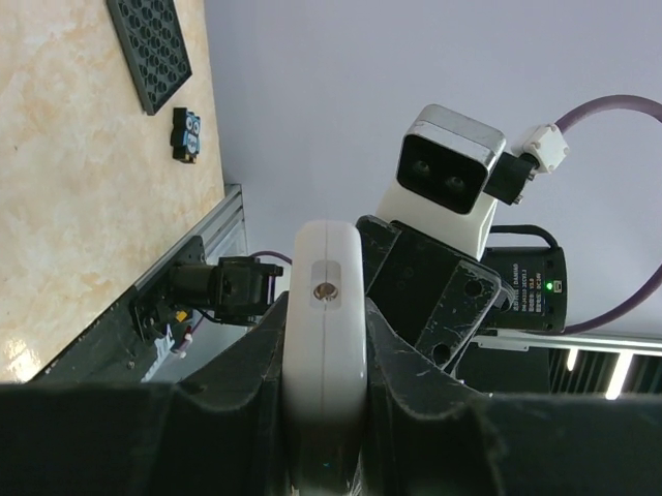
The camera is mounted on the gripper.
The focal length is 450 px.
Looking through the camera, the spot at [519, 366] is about 102 centimeters away.
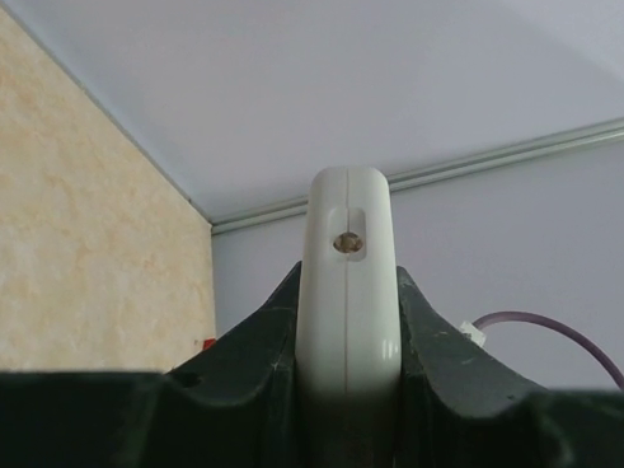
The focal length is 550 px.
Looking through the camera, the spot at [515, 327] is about 91 centimeters away.
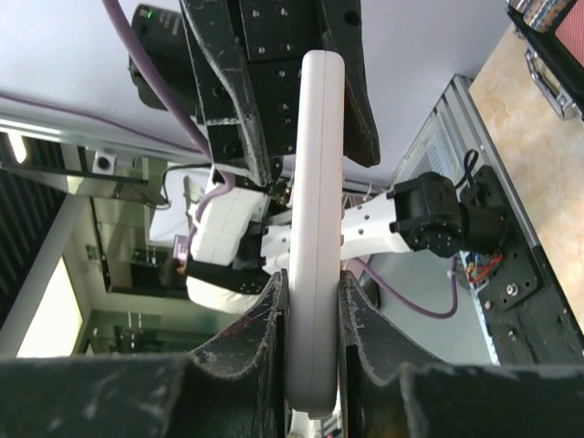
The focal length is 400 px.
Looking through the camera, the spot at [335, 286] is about 12 centimeters away.
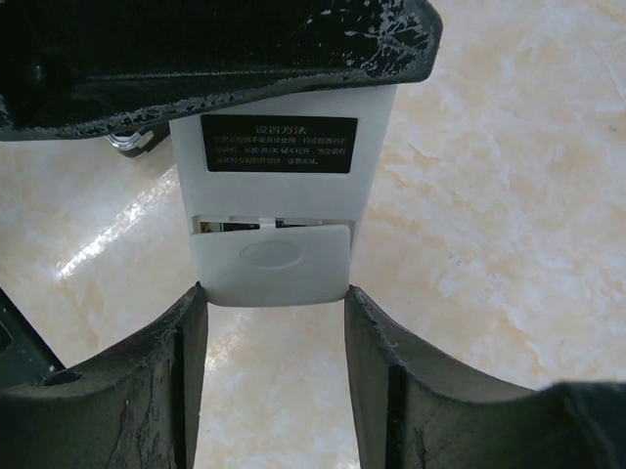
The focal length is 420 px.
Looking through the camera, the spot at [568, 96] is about 36 centimeters away.
